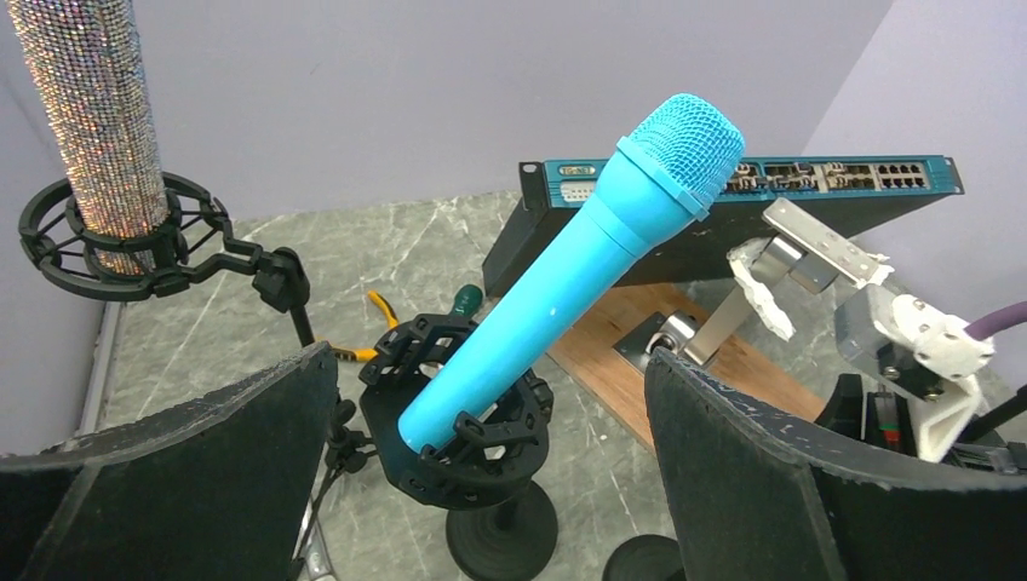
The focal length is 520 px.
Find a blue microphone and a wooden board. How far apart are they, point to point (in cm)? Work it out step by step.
Blue microphone: pixel (669, 170), depth ≈ 20.6 cm
Wooden board: pixel (583, 351), depth ≈ 65.4 cm
Difference in the image plane ≈ 12.4 cm
Depth difference = 65.4 - 20.6 = 44.8 cm
Total distance = sqrt(difference in the image plane^2 + depth difference^2) = sqrt(12.4^2 + 44.8^2) = 46.5 cm
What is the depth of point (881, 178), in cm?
51.1
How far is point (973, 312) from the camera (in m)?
0.775
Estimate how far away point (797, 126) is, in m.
0.964
